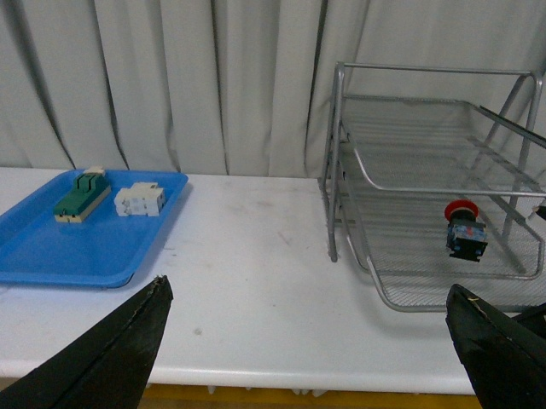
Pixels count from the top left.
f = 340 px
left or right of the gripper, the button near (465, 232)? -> right
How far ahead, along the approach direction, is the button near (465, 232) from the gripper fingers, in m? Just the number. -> 0.235
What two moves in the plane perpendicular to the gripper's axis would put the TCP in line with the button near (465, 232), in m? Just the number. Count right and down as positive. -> (0.206, 0.140)
